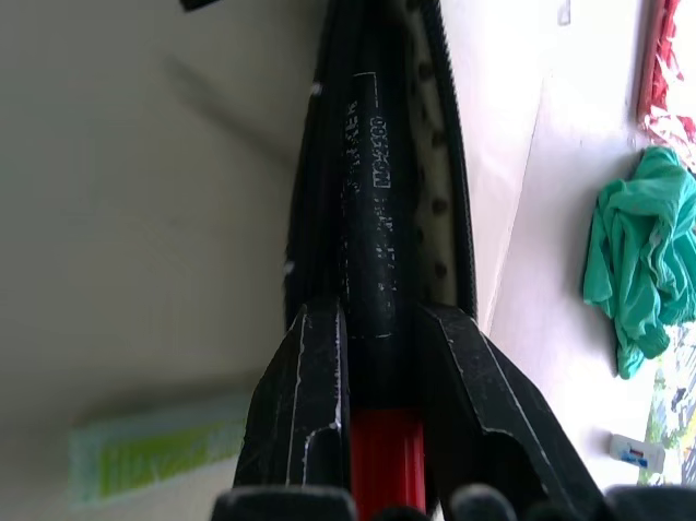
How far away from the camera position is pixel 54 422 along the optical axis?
0.12 meters

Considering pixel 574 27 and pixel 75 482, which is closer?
pixel 75 482

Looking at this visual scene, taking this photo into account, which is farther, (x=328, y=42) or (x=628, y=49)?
(x=628, y=49)

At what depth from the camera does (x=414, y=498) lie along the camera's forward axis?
0.08 metres

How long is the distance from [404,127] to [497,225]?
16.3 cm

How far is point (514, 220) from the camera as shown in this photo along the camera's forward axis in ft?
0.88

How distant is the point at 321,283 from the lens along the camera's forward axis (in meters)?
0.11

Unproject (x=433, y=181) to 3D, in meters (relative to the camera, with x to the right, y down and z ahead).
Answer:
(0.022, -0.020, 0.109)

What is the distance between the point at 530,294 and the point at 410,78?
214mm

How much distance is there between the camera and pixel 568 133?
1.031 ft

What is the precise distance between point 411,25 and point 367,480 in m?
0.11

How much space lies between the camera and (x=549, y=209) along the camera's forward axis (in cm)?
29.8

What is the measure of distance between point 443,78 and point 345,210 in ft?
0.14

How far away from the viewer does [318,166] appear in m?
0.11

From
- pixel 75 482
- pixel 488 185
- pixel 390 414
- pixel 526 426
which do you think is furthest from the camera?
pixel 488 185

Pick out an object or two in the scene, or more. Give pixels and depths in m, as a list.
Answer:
- red marker (369,218): 0.102 m

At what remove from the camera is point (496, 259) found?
0.843 feet

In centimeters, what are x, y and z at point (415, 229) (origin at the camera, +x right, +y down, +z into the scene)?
(1.7, -0.8, 10.8)
